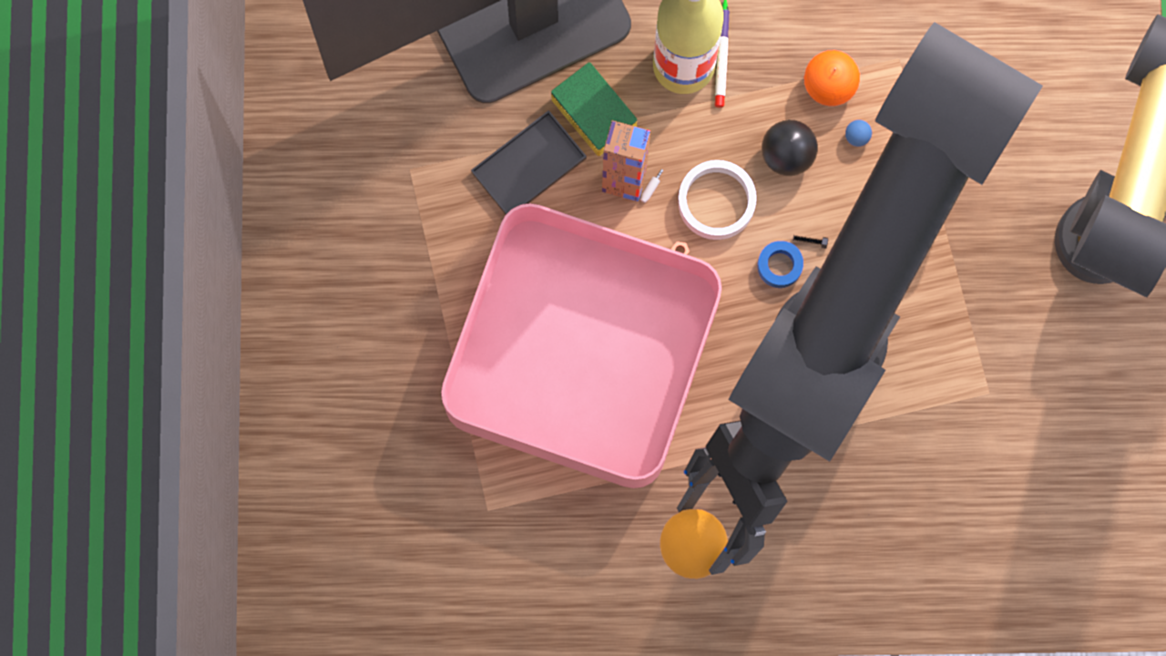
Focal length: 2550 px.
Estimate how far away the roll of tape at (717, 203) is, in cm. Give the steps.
Physical span ≈ 9.7 cm
Edge pixels: (717, 160), (717, 239)
Span in pixels = 239 − 160 = 79 px
Depth = focal length × physical span / span in pixels = 2550 × 9.7 / 79 = 313.1 cm
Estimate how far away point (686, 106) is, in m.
3.113
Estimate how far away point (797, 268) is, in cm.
305.4
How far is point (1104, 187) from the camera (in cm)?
292.4
